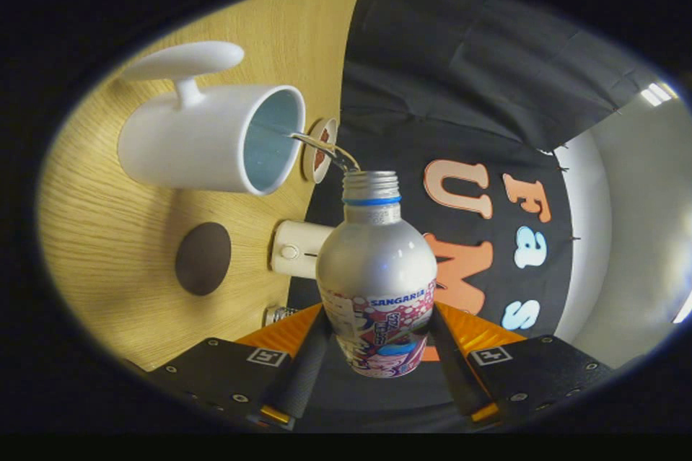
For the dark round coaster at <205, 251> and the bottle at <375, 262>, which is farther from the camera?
the dark round coaster
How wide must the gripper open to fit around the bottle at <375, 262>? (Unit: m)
about 0.059 meters
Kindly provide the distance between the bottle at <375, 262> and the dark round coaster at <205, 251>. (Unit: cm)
about 21.8 centimeters
